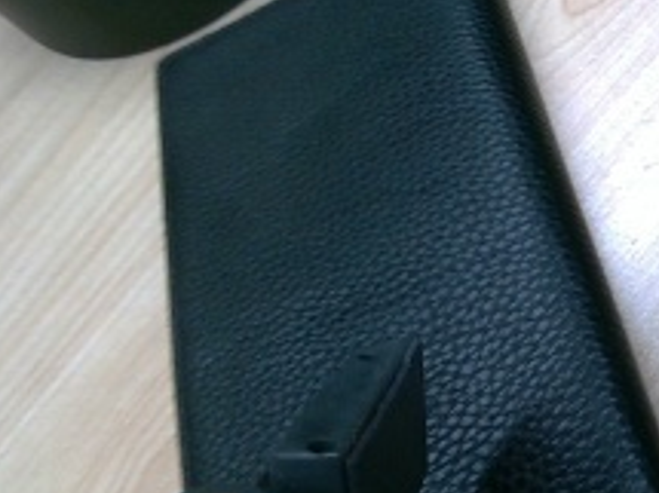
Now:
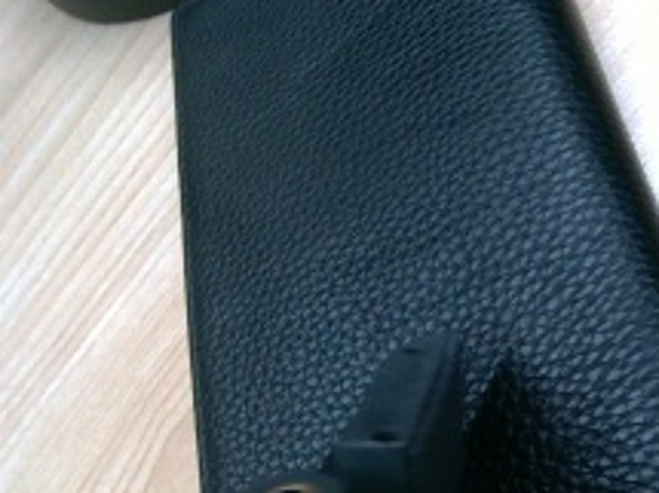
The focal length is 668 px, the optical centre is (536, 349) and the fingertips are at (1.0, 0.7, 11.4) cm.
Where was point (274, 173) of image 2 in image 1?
[255, 226]
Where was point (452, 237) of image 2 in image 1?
[419, 295]
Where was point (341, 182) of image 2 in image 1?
[319, 238]
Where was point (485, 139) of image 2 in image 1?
[452, 207]
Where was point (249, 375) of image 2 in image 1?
[230, 415]
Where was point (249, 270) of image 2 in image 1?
[231, 317]
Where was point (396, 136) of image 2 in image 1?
[371, 199]
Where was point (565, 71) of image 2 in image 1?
[525, 150]
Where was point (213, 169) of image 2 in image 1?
[197, 219]
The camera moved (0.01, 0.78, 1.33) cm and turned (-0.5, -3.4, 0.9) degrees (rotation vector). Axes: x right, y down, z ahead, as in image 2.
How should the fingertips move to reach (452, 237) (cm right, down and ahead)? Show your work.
In image 1: (419, 295)
Lens distortion: small
Corrected for the turn = (419, 295) rotated by (0.5, 3.4, -0.9) degrees = (459, 291)
Disparity in y = 291 − 237 = 54 px
Pixels from centre = 291 − 349 = -58 px
Depth = (focal length × move down − pixels from centre × move ahead) / disparity = (668 × 0.78 − (-58) × 1.33) / 54 = (521.04 − (-77.14)) / 54 = 598.18 / 54 = 11.1 cm
Right of the camera = (x − centre x) × depth / focal length = (452 − 536) × 11.1 / 668 = -1.4 cm
Down from the camera = (y − centre y) × depth / focal length = (237 − 349) × 11.1 / 668 = -1.9 cm
From the fingertips = (right, down, depth) − fingertips = (-1.4, -1.9, 11.1) − (1.0, 0.7, 11.4) = (-2.4, -2.6, -0.3) cm
If I closed now, would that point be between the fingertips? no
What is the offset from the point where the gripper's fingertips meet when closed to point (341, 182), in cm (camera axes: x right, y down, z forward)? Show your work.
In image 1: (319, 238)
Lens distortion: small
Corrected for the turn = (319, 238) rotated by (0.5, 3.4, -0.9) degrees = (360, 237)
Disparity in y = 237 − 182 = 55 px
Pixels from centre = 237 − 349 = -112 px
Depth = (focal length × move down − pixels from centre × move ahead) / disparity = (668 × 0.78 − (-112) × 1.33) / 55 = (521.04 − (-148.96)) / 55 = 670 / 55 = 12.2 cm
Right of the camera = (x − centre x) × depth / focal length = (341 − 536) × 12.2 / 668 = -3.6 cm
Down from the camera = (y − centre y) × depth / focal length = (182 − 349) × 12.2 / 668 = -3.0 cm
From the fingertips = (right, down, depth) − fingertips = (-3.6, -3.0, 12.2) − (1.0, 0.7, 11.4) = (-4.6, -3.7, 0.8) cm
If I closed now, would that point be between the fingertips? no
